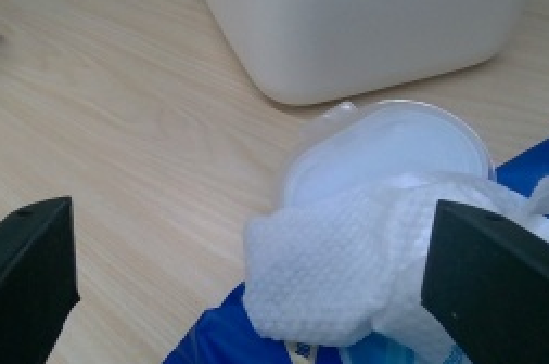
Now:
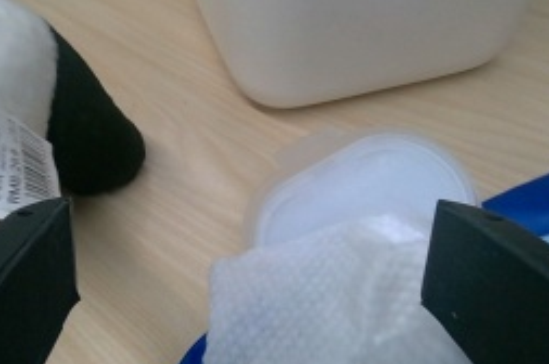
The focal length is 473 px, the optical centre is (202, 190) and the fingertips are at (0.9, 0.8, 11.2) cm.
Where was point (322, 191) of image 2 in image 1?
[343, 158]
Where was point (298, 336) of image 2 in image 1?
[330, 273]
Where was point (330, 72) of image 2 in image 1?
[344, 68]
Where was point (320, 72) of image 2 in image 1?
[334, 68]
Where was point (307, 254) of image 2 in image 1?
[333, 211]
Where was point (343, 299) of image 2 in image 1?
[370, 240]
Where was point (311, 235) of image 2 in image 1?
[336, 195]
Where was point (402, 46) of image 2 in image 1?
[410, 42]
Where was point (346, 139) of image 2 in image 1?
[361, 113]
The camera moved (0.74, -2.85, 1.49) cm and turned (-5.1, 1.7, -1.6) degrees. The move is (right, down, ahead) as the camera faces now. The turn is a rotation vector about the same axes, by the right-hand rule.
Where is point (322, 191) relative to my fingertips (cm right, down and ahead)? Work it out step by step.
Same point in image 1: (343, 158)
Lens distortion: small
Corrected for the turn = (343, 158) rotated by (5.1, -1.7, 1.6) degrees = (331, 120)
Disparity in y = 120 − 191 = -71 px
Pixels from centre = 120 − 190 = -70 px
Depth = (focal length × move down − pixels from centre × move ahead) / disparity = (473 × (-2.85) − (-70) × 1.49) / (-71) = (-1348.05 − (-104.3)) / (-71) = -1243.75 / (-71) = 17.5 cm
Right of the camera = (x − centre x) × depth / focal length = (322 − 202) × 17.5 / 473 = 4.4 cm
Down from the camera = (y − centre y) × depth / focal length = (191 − 190) × 17.5 / 473 = 0.0 cm
From the fingertips = (right, down, depth) − fingertips = (4.4, 0.0, 17.5) − (0.9, 0.8, 11.2) = (3.5, -0.8, 6.3) cm
Between the fingers? no
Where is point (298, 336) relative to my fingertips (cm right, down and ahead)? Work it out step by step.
Same point in image 1: (330, 273)
Lens distortion: small
Corrected for the turn = (330, 273) rotated by (5.1, -1.7, 1.6) degrees = (312, 233)
Disparity in y = 233 − 336 = -103 px
Pixels from centre = 233 − 190 = 43 px
Depth = (focal length × move down − pixels from centre × move ahead) / disparity = (473 × (-2.85) − 43 × 1.49) / (-103) = (-1348.05 − 64.07) / (-103) = -1412.12 / (-103) = 13.7 cm
Right of the camera = (x − centre x) × depth / focal length = (298 − 202) × 13.7 / 473 = 2.8 cm
Down from the camera = (y − centre y) × depth / focal length = (336 − 190) × 13.7 / 473 = 4.2 cm
From the fingertips = (right, down, depth) − fingertips = (2.8, 4.2, 13.7) − (0.9, 0.8, 11.2) = (1.9, 3.4, 2.5) cm
Between the fingers? no
